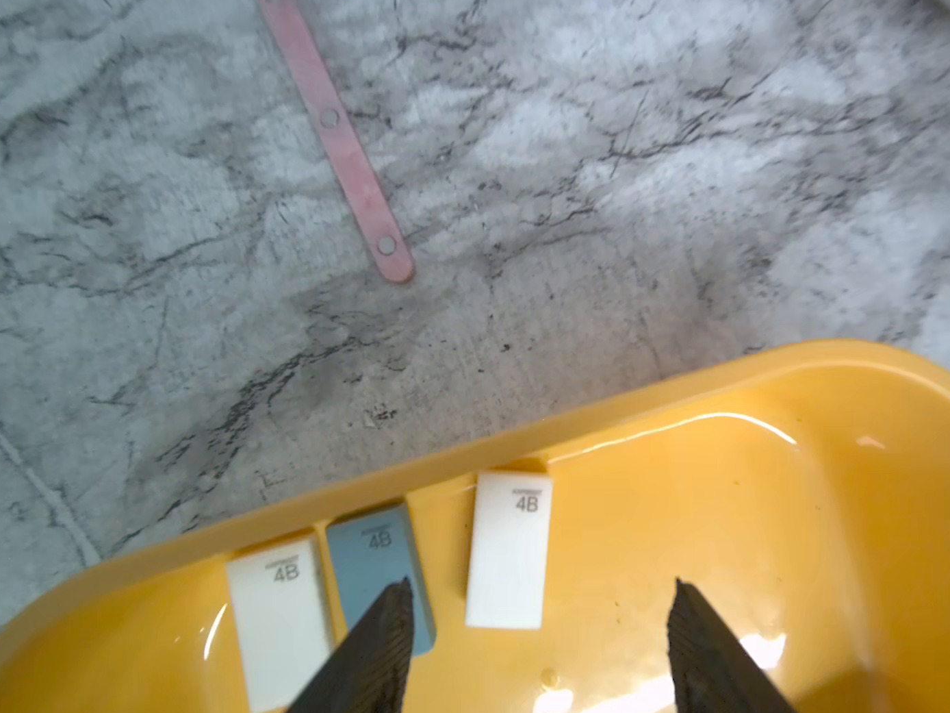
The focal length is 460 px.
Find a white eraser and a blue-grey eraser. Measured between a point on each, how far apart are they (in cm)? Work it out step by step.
White eraser: pixel (509, 550), depth ≈ 14.4 cm
Blue-grey eraser: pixel (376, 559), depth ≈ 14.2 cm
Gap across the image ≈ 4.1 cm
Depth gap = 14.4 - 14.2 = 0.2 cm
Distance = sqrt(gap across the image^2 + depth gap^2) = sqrt(4.1^2 + 0.2^2) = 4.1 cm
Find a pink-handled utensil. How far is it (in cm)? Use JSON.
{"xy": [325, 111], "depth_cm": 15.3}
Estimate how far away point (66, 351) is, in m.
0.153
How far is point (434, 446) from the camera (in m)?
0.157
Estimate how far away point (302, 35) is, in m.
0.156
